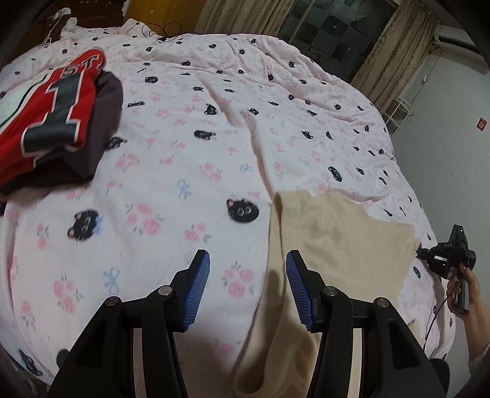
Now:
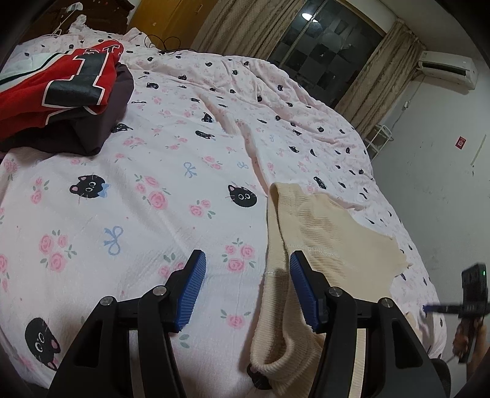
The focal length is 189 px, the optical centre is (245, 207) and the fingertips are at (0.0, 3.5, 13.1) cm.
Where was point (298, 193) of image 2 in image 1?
[304, 202]
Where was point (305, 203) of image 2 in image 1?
[312, 212]
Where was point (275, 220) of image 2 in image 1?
[277, 235]
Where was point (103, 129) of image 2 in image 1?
[92, 155]
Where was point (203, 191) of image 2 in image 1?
[199, 212]
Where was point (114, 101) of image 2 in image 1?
[99, 120]
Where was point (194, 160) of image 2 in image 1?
[190, 174]
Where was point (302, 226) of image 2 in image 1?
[307, 241]
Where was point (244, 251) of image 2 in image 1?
[243, 275]
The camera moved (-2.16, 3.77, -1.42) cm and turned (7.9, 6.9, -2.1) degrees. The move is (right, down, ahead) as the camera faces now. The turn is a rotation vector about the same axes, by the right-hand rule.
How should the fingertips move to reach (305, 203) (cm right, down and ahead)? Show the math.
In image 1: (312, 212)
Lens distortion: small
Corrected for the turn = (312, 212) rotated by (-7.9, -6.9, 2.1) degrees = (287, 240)
Disparity in y = 240 - 203 = 37 px
Pixels from centre = 240 - 207 = 33 px
Depth = (focal length × move down - pixels from centre × move ahead) / disparity = (189 × 3.77 - 33 × (-1.42)) / 37 = (712.53 - (-46.86)) / 37 = 759.39 / 37 = 20.5 cm
Right of the camera ≈ 6.7 cm
Down from the camera ≈ -0.5 cm
Offset = (right, down, depth) - fingertips = (6.7, -0.5, 20.5) - (0.0, 3.5, 13.1) = (6.7, -4.0, 7.4) cm
Between the fingers? no
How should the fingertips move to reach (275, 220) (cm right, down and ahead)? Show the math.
In image 1: (277, 235)
Lens distortion: small
Corrected for the turn = (277, 235) rotated by (-7.9, -6.9, 2.1) degrees = (253, 263)
Disparity in y = 263 - 220 = 43 px
Pixels from centre = 263 - 207 = 56 px
Depth = (focal length × move down - pixels from centre × move ahead) / disparity = (189 × 3.77 - 56 × (-1.42)) / 43 = (712.53 - (-79.52)) / 43 = 792.05 / 43 = 18.4 cm
Right of the camera = (x - centre x) × depth / focal length = (275 - 245) × 18.4 / 189 = 2.9 cm
Down from the camera = (y - centre y) × depth / focal length = (220 - 207) × 18.4 / 189 = 1.3 cm
Offset = (right, down, depth) - fingertips = (2.9, 1.3, 18.4) - (0.0, 3.5, 13.1) = (2.9, -2.2, 5.3) cm
Between the fingers? no
